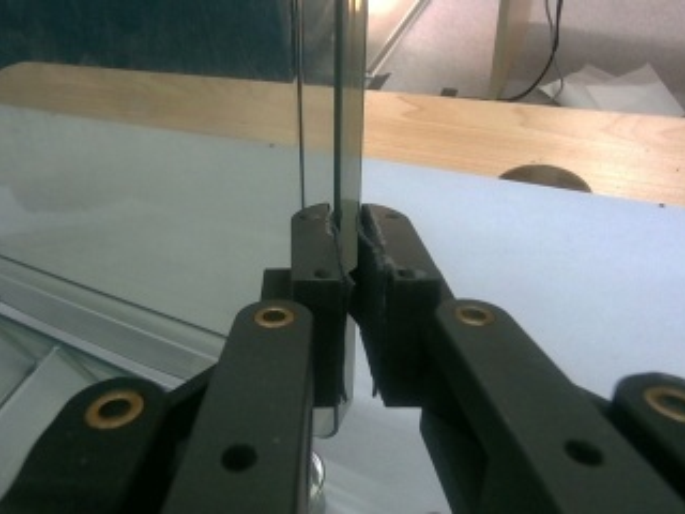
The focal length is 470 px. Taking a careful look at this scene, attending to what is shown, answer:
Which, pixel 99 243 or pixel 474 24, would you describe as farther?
pixel 474 24

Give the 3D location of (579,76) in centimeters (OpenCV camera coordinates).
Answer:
(74.2, -57.0, 150.8)

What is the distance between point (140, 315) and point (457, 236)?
14.2 cm

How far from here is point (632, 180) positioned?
0.258 metres

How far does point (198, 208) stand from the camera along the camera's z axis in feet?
0.445

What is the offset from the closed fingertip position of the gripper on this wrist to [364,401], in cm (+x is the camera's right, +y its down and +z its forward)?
(0.7, 4.7, 6.0)

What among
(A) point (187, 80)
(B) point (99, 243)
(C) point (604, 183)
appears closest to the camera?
(A) point (187, 80)

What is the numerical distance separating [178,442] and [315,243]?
0.144 ft

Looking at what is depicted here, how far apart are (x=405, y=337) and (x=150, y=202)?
3.98 inches

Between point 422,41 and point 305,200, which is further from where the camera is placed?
point 422,41

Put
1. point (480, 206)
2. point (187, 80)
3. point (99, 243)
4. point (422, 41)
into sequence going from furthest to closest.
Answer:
point (422, 41)
point (480, 206)
point (99, 243)
point (187, 80)

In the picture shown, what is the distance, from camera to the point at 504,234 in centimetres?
21.6

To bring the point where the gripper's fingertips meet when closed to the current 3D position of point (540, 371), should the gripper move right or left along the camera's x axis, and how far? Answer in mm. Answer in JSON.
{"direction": "right", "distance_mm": 25}

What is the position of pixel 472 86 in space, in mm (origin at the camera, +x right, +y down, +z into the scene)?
(438, -579, 1611)

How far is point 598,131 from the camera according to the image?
0.287m

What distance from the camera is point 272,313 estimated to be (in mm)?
75

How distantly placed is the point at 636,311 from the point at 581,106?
1432 mm

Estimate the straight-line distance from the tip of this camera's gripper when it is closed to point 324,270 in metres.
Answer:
0.030

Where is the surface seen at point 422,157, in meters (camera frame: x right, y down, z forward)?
(0.049, -0.062, 0.294)

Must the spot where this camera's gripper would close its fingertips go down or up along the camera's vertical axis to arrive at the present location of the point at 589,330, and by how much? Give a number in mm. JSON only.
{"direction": "down", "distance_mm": 21}

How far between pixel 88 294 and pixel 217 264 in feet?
0.245

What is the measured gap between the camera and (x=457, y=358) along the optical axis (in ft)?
0.225

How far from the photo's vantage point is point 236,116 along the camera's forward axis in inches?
4.15

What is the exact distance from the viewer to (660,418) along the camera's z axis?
0.061 meters

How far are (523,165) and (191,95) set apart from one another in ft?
0.719

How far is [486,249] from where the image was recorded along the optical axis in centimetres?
21.2
